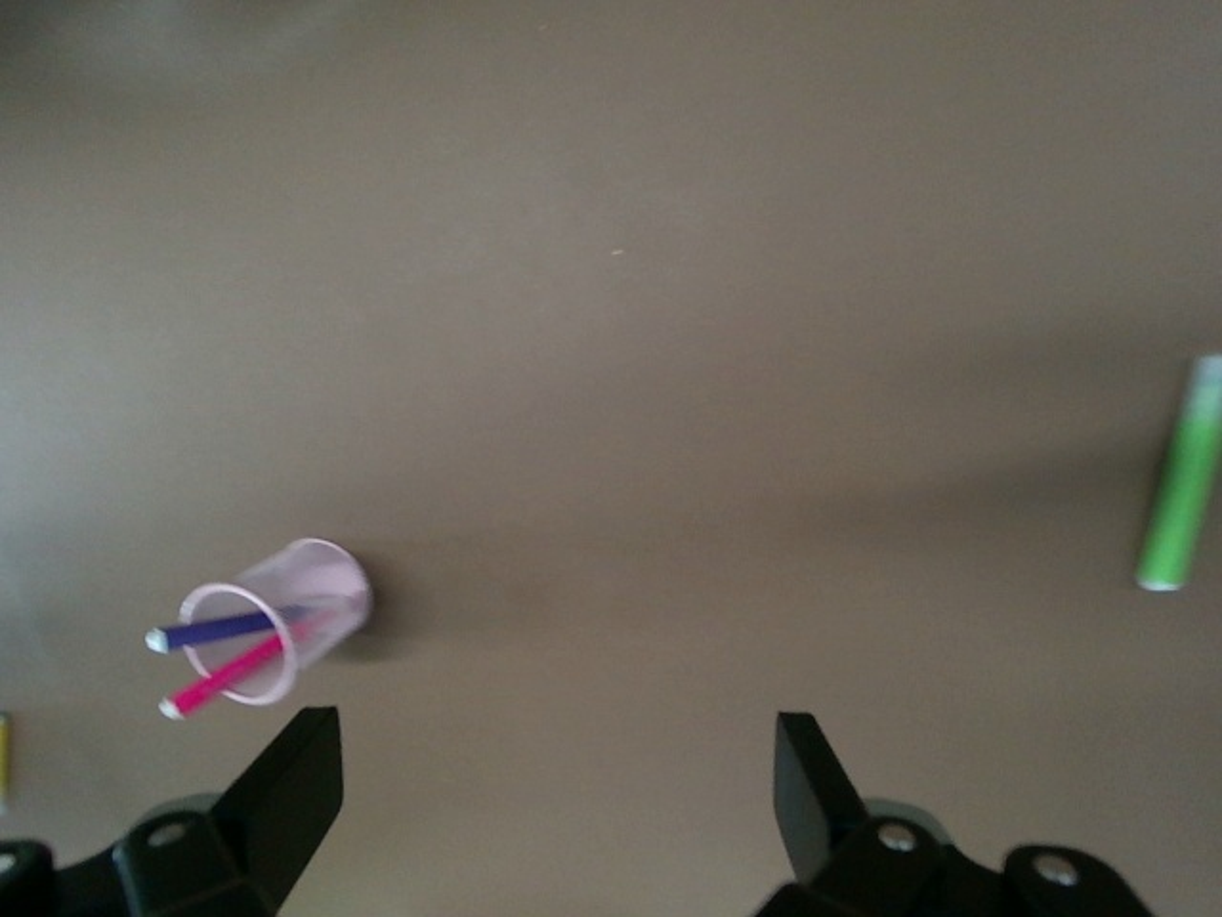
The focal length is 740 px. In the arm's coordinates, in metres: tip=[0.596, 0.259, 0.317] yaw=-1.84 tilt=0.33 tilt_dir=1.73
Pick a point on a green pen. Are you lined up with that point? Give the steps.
Green pen: pixel (1194, 449)
Spot straight below the gripper: (743, 434)
Gap right in the image ≈ 0.238 m
Gap up in the image ≈ 0.005 m (as if seen from straight overhead; perspective puts the point's pixel below the landing spot)
Image right, in the arm's axes = (cos(yaw), sin(yaw)) = (cos(-1.84), sin(-1.84)) = (-0.266, -0.964)
Image up, in the arm's axes = (-sin(yaw), cos(yaw)) = (0.964, -0.266)
Move = gap right × image right + gap up × image up = 0.238 × (-0.266, -0.964) + 0.005 × (0.964, -0.266) = (-0.058, -0.231) m
Target = tip + move = (0.596, 0.259) + (-0.058, -0.231) = (0.538, 0.028) m
Length of the move = √((-0.058)² + (-0.231)²) = 0.238 m
Lined up (within 0.02 m)? 0.238 ≥ 0.02, so no
